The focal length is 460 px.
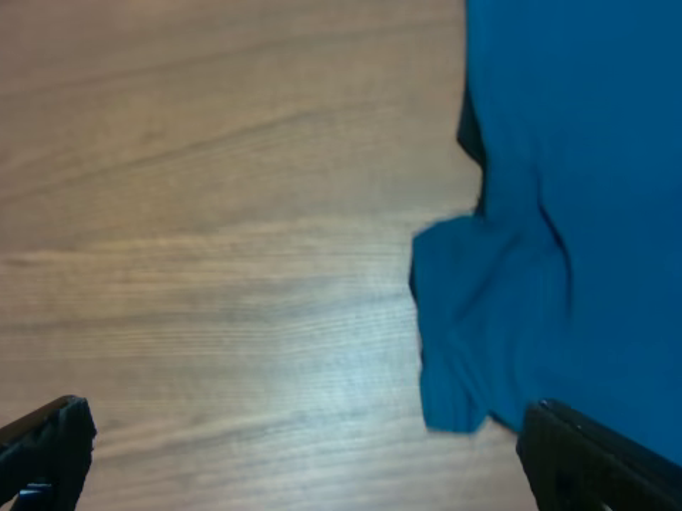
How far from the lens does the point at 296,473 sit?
1.112ft

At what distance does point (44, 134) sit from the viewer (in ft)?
1.59

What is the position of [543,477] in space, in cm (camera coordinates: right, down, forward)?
(3.8, 4.2, 9.1)

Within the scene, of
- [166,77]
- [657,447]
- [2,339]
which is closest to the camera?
[657,447]

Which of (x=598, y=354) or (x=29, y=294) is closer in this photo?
(x=598, y=354)

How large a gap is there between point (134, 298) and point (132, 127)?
0.629 ft

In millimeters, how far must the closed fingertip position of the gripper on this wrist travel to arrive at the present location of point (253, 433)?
284

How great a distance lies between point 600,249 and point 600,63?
0.584 ft

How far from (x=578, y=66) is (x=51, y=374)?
0.54 m

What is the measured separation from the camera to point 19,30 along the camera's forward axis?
550 millimetres

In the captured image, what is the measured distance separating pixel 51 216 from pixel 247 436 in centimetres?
30.0

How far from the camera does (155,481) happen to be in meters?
0.35

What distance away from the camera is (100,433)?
364 mm

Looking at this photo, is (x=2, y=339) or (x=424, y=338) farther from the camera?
(x=2, y=339)

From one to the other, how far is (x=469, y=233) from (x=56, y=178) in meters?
0.41

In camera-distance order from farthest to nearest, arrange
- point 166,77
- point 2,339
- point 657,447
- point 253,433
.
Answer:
1. point 166,77
2. point 2,339
3. point 253,433
4. point 657,447

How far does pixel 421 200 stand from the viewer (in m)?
0.40

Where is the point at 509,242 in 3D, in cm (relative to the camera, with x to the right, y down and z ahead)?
(12.5, -1.0, 35.5)

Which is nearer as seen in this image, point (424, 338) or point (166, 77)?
point (424, 338)

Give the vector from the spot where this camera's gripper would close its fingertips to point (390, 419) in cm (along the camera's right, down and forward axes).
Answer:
(4.3, 8.7, 25.1)

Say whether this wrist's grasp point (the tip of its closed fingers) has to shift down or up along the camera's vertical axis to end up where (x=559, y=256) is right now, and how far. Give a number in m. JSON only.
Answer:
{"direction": "up", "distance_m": 0.034}

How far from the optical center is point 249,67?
48.1 centimetres

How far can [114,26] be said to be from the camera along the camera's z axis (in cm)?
52.9

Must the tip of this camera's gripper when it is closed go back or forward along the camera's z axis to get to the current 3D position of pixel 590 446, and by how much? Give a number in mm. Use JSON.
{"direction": "back", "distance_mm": 19}

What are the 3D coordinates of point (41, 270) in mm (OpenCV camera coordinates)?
(-290, 14, 424)

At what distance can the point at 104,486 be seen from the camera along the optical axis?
0.35m

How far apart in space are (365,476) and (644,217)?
27.9 centimetres
